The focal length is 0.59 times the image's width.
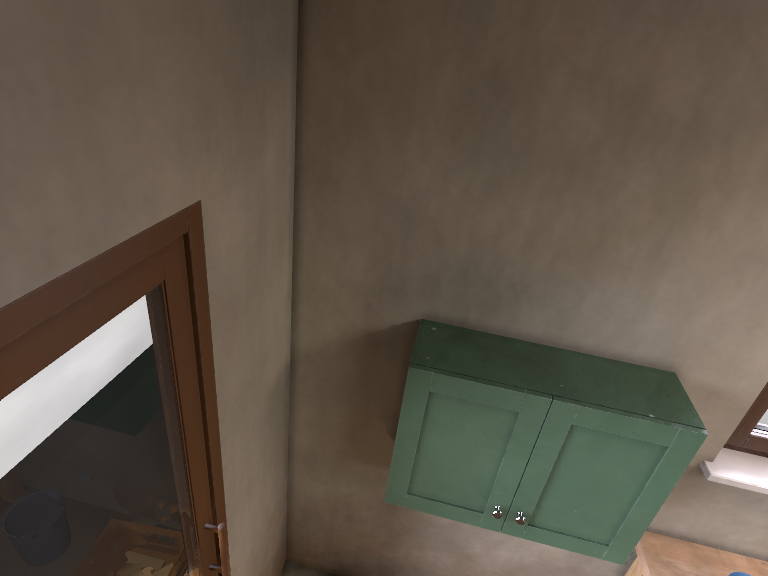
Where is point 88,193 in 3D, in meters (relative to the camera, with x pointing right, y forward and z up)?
(-0.405, 0.633, 0.130)

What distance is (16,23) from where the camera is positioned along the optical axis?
0.492 metres

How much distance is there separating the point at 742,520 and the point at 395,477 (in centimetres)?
125.8

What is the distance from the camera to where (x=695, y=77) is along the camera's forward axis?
107.0 cm

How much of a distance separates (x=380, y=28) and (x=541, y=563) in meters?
2.109

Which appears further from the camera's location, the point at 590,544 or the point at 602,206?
the point at 590,544

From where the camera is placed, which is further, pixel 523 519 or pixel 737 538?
pixel 737 538

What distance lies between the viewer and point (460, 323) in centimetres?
150.3

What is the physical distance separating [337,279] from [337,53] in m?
0.665

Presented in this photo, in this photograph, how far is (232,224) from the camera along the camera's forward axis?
1.062m

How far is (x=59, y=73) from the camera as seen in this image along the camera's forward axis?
55.3cm

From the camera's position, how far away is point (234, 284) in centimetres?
113.5

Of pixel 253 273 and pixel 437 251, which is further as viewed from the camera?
pixel 437 251

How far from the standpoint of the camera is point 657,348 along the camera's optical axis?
1402 millimetres

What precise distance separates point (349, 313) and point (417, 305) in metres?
0.239

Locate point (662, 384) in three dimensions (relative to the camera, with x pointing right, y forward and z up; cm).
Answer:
(82.2, 136.4, -28.5)

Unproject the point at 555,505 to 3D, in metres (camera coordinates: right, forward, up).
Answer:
(0.535, 1.442, -0.679)

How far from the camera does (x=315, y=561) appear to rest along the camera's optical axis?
2.311m

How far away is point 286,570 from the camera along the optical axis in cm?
231.9

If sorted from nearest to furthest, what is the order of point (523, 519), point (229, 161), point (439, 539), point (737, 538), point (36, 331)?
point (36, 331), point (229, 161), point (523, 519), point (737, 538), point (439, 539)

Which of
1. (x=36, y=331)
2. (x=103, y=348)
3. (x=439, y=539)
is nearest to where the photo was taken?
(x=36, y=331)

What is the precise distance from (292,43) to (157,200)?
2.104 feet

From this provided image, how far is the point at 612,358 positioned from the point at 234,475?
4.008 feet
